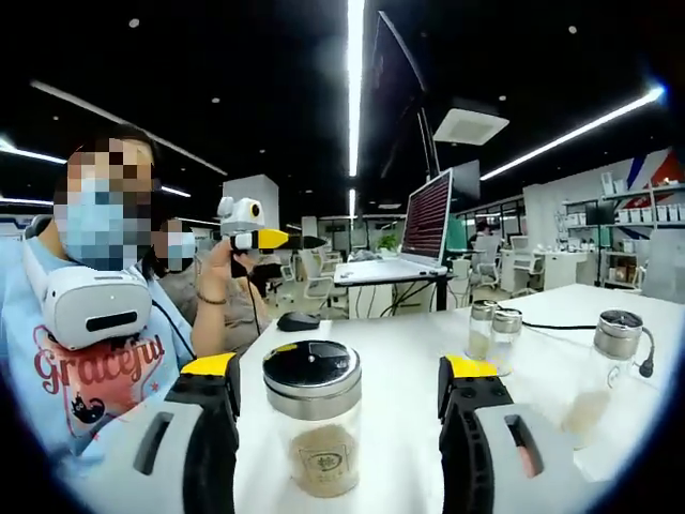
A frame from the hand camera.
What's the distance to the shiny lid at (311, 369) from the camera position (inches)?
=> The shiny lid at (311, 369) sits about 4.0 inches away.
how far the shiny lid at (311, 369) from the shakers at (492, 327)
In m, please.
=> Around 0.259 meters.
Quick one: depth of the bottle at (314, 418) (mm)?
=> About 88 millimeters from the camera.
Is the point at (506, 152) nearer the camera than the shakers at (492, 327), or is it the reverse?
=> The shakers at (492, 327).
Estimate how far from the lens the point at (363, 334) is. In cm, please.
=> It's 44.2 centimeters away.
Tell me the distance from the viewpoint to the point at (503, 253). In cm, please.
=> 303.4 centimeters, roughly.
